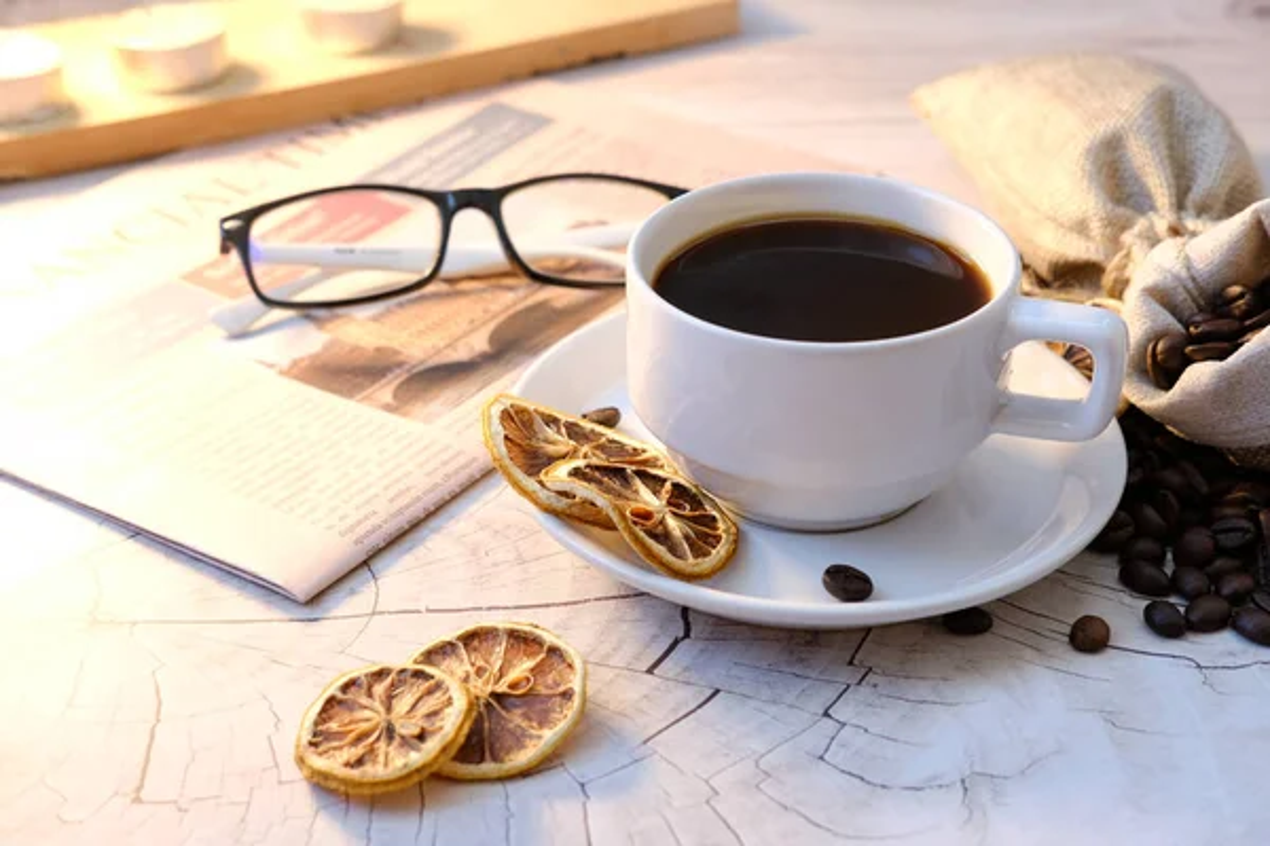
What's the camera depth reading for point x=269, y=426, in metres? Format: JSON -> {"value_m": 0.611}
Camera-wise, the eyeglass black frame located at x=445, y=208 or point x=701, y=402, which is closer? Format: JSON -> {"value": "point x=701, y=402"}
Estimate how far from the lens point x=94, y=726 is. (Unit: metres) Format: JSON -> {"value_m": 0.515}
How far away from the viewer does point x=147, y=371 sit, in metres? Format: JSON -> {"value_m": 0.636}
I want to know how far the white saucer located at x=900, y=555 is from the camera. (Unit: metres) Format: JSON -> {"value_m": 0.540}
